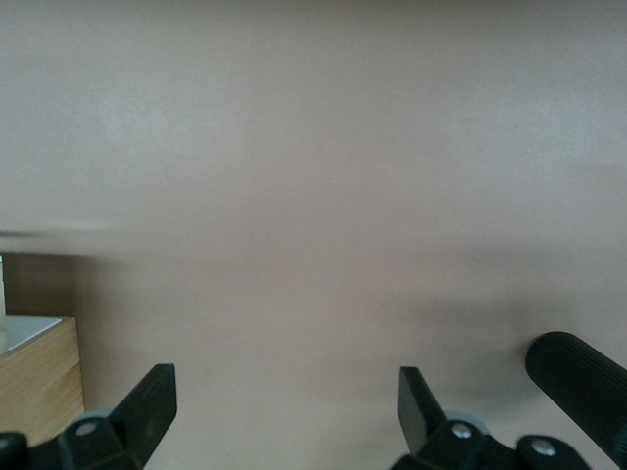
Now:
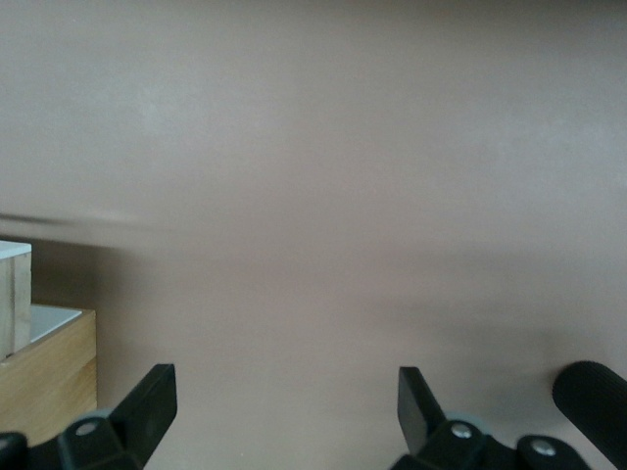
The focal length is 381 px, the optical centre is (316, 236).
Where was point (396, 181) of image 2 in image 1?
[354, 170]
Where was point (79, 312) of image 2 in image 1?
[58, 320]
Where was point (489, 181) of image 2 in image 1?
[444, 163]
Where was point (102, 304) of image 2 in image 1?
[81, 311]
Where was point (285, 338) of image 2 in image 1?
[261, 330]
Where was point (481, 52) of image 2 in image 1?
[425, 39]
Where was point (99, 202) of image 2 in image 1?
[70, 212]
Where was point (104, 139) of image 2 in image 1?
[70, 151]
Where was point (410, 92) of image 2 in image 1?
[360, 83]
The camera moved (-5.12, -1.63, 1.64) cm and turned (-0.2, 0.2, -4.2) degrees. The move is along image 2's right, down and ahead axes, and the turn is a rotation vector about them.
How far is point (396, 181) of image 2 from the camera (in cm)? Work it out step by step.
Match in image 1: (354, 170)
Lens distortion: small
Corrected for the turn = (354, 170) rotated by (0.2, -0.2, 4.2) degrees = (357, 172)
Shift in x = 357 - 396 = -39 px
Pixels from centre = 357 - 316 = 41 px
Depth = (focal length * move right - pixels from centre * move ahead) / shift = (381 * (-5.12) - 41 * 1.64) / (-39) = (-1950.72 - 67.24) / (-39) = -2017.96 / (-39) = 51.7 cm
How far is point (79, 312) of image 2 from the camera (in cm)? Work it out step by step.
Match in image 1: (58, 320)
Lens distortion: small
Corrected for the turn = (58, 320) rotated by (0.2, -0.2, 4.2) degrees = (51, 300)
Shift in x = 51 - 79 = -28 px
Pixels from centre = 51 - 316 = -265 px
Depth = (focal length * move right - pixels from centre * move ahead) / shift = (381 * (-5.12) - (-265) * 1.64) / (-28) = (-1950.72 - (-434.6)) / (-28) = -1516.12 / (-28) = 54.1 cm
